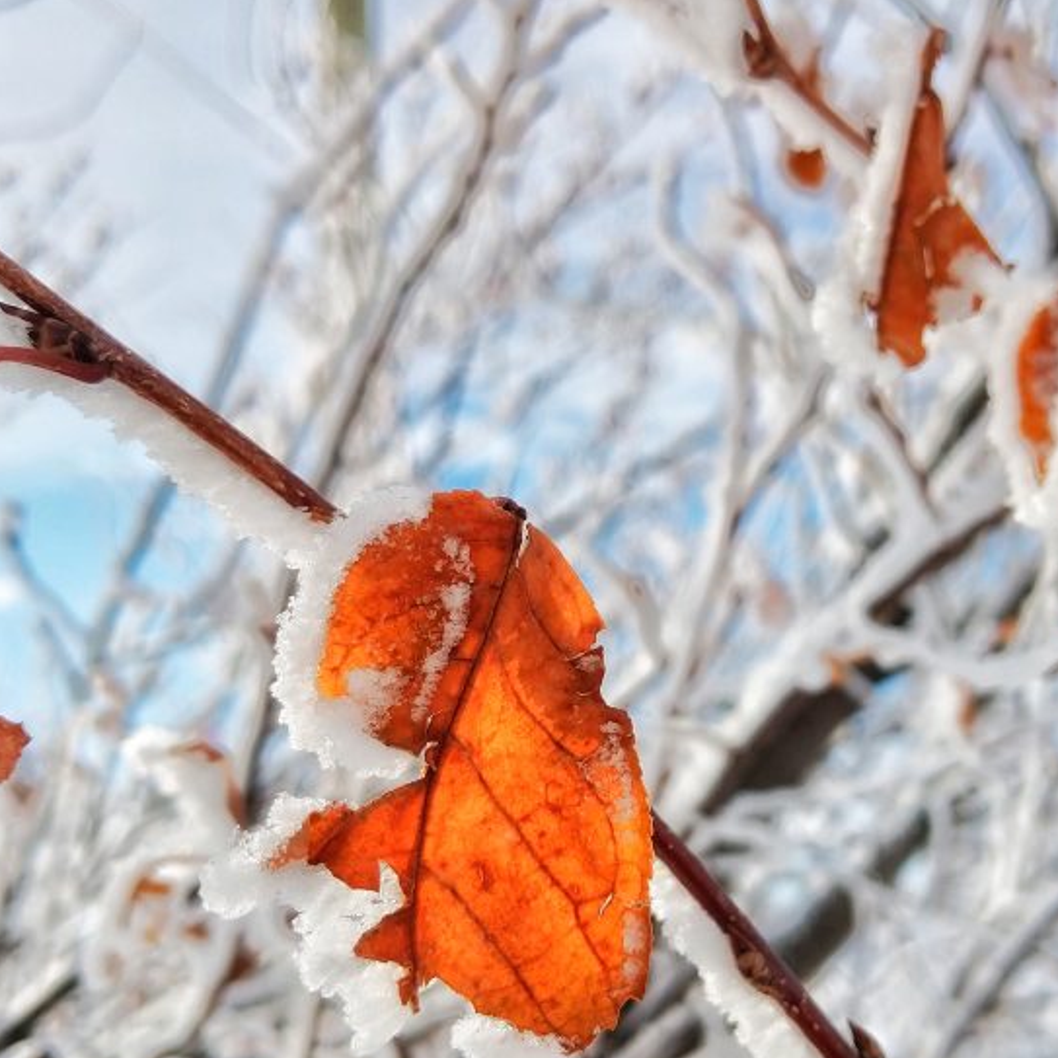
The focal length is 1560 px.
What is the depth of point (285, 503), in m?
0.130
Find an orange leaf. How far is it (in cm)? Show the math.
Pixel: (491, 772)
Edge pixels: (431, 499), (548, 1035)
Span in the image = √((548 - 431)² + (1035 - 499)²) = 549 px
Actual span ≈ 4.7 cm
Distance = focal length · actual span / span in the image = 1560 · 4.7 / 549 = 13.4 cm
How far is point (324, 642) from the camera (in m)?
0.132
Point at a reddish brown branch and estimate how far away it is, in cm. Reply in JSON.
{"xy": [838, 1057], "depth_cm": 14.9}
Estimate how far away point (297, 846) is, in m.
0.134
